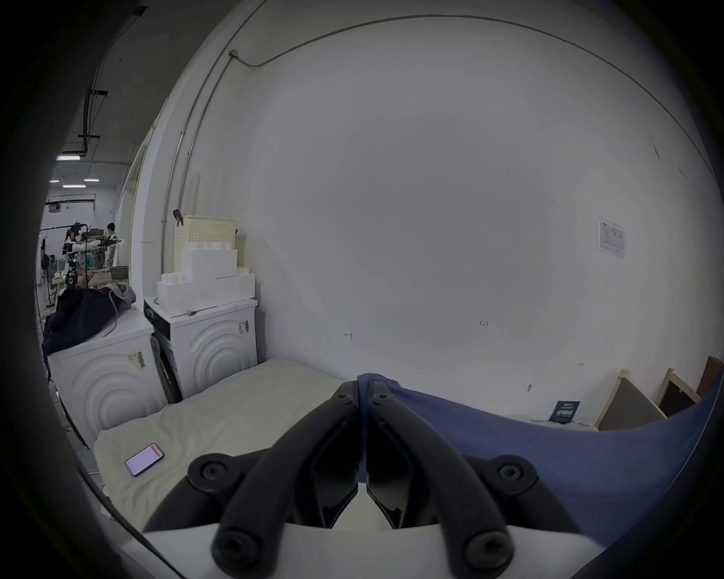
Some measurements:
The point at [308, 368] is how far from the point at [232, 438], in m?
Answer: About 0.642 m.
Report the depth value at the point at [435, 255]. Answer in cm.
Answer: About 90.3 cm.
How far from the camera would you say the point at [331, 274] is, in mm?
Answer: About 1114 mm.
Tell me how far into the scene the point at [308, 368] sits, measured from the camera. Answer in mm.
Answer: About 1172 mm.
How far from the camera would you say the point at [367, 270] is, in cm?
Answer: About 103.6 cm.
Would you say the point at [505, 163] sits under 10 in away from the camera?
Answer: Nope.
